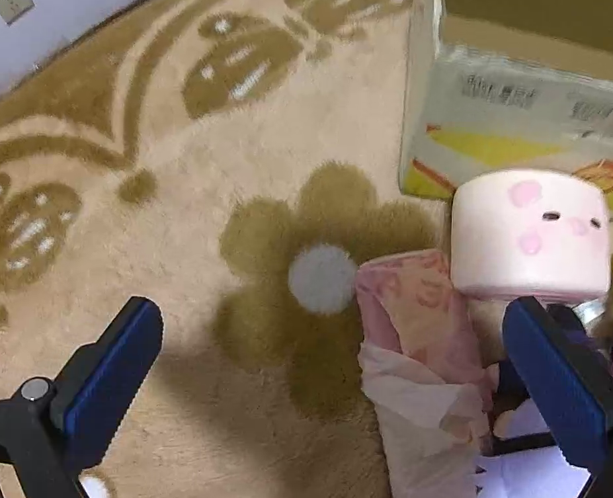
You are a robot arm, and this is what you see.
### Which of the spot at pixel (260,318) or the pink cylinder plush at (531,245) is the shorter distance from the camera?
pink cylinder plush at (531,245)

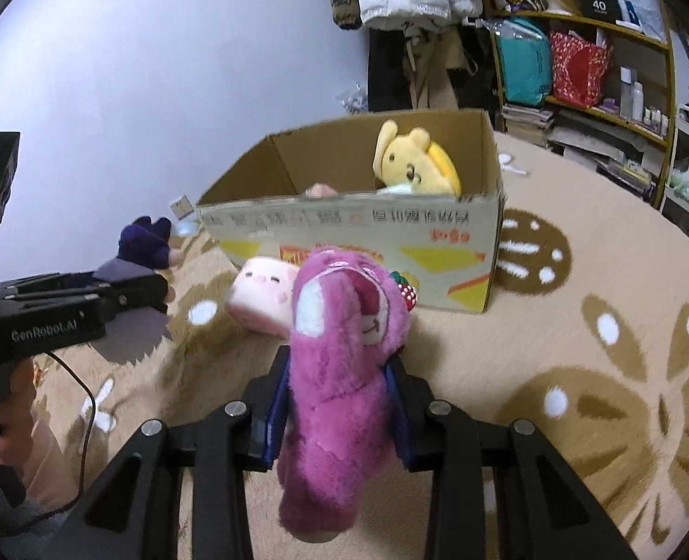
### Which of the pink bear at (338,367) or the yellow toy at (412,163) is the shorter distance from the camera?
pink bear

